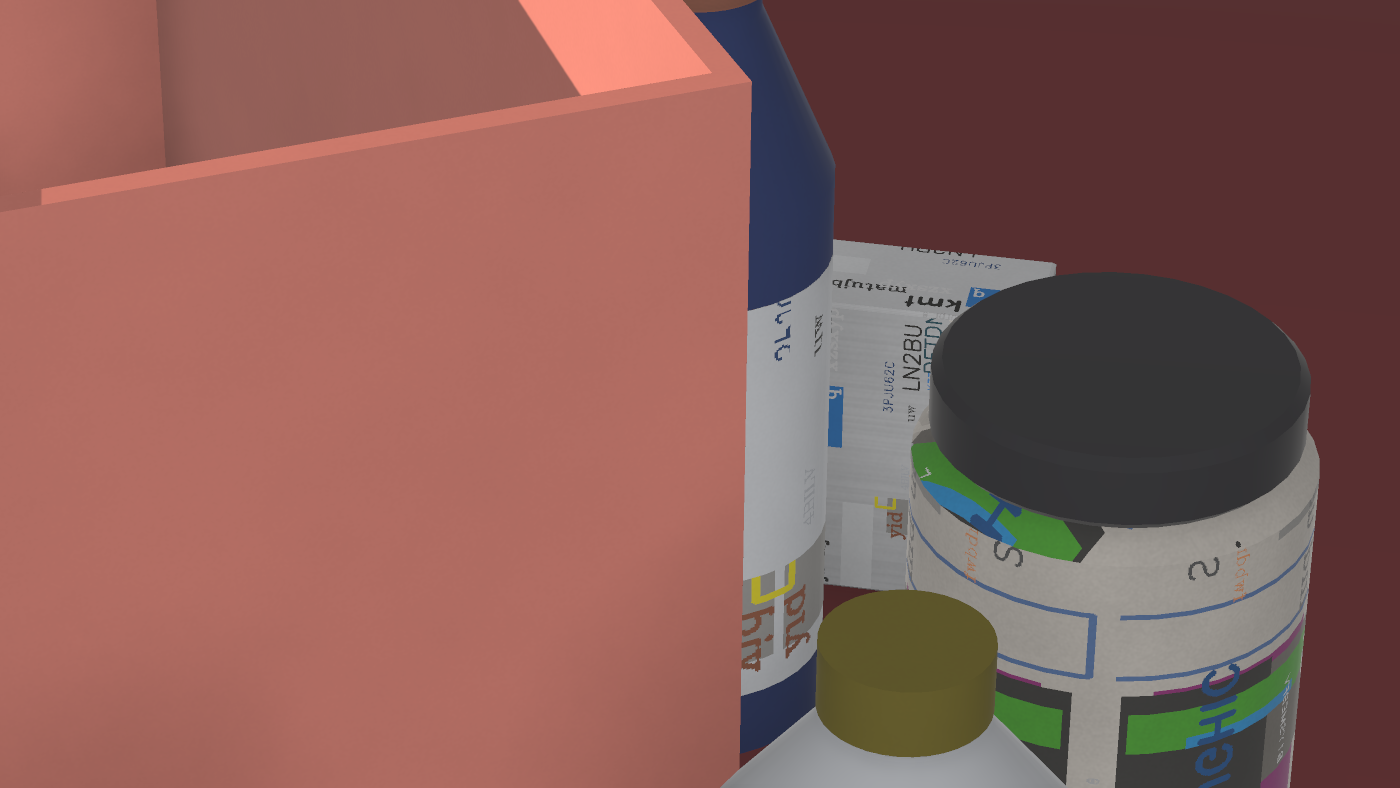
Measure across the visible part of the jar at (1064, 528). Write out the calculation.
True span ≈ 7.5 cm
Edges: (908, 522), (1313, 538)
Span in pixels = √((1313 - 908)² + (538 - 522)²) = 405 px
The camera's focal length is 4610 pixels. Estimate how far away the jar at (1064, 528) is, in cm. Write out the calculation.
Depth = focal length × true span / span in pixels = 4610 × 7.5 / 405 = 85.4 cm
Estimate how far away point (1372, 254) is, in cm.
115.3
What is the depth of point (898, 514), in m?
1.011
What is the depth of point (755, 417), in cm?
92.8
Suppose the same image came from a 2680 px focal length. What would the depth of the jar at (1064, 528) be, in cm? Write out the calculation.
Depth = focal length × true span / span in pixels = 2680 × 7.5 / 405 = 49.6 cm
